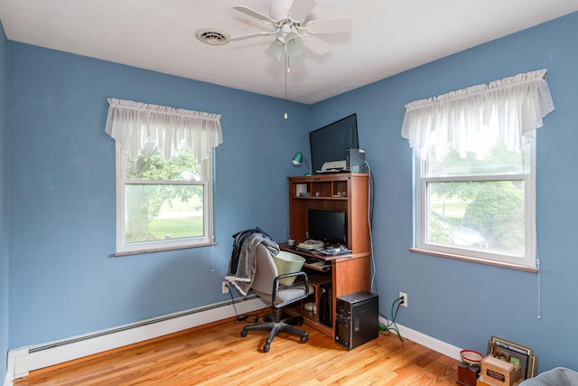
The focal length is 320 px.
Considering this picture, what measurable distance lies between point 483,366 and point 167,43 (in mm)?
3234

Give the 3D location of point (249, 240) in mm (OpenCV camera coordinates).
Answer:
(-348, 416, 2799)

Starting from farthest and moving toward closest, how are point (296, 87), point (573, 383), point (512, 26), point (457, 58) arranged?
point (296, 87), point (457, 58), point (512, 26), point (573, 383)

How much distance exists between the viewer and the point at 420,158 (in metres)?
2.84

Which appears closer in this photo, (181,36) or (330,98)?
(181,36)

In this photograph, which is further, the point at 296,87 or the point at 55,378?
the point at 296,87

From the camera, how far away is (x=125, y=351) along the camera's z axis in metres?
2.72

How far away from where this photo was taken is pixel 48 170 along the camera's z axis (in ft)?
8.16

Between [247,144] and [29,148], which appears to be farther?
[247,144]

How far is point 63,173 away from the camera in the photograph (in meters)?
2.55

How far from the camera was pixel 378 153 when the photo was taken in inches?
127

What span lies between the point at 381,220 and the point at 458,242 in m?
0.74

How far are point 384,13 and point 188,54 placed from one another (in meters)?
1.57

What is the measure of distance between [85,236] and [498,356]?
3.30 metres

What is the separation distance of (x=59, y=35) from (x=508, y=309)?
151 inches

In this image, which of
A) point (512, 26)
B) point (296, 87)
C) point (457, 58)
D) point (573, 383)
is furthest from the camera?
point (296, 87)

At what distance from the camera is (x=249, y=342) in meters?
2.88

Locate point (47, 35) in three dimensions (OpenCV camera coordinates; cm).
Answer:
(-176, -114, 230)

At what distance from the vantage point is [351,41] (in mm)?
2387

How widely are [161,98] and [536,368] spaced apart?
3.67 meters

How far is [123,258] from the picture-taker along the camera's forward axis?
2.81 meters

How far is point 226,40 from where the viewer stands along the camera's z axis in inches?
92.3

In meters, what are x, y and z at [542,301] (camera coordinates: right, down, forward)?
(1.71, 0.73, 2.13)
